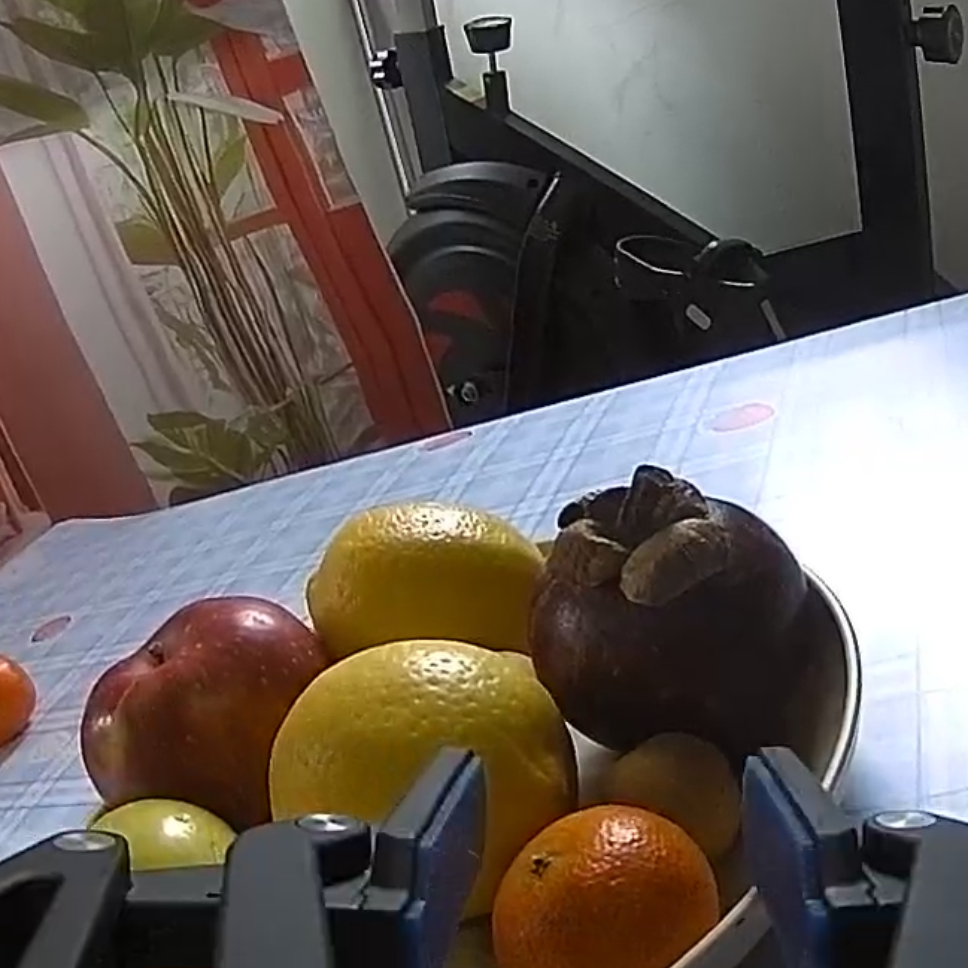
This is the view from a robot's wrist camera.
Prompt: To switch this shot from landscape to portrait, suppose you rotate it a quarter turn to the left, counterclockwise. Would the red apple then sit above or below the back lemon?
Response: Below.

Prompt: Once the image is turned upside down by a half-turn rotation, is the red apple on the left or right of the mangosteen?
Response: Right.

Prompt: If the mangosteen were packed so it is in the same image column as the back lemon, would that mean pushing it right?
Response: No.

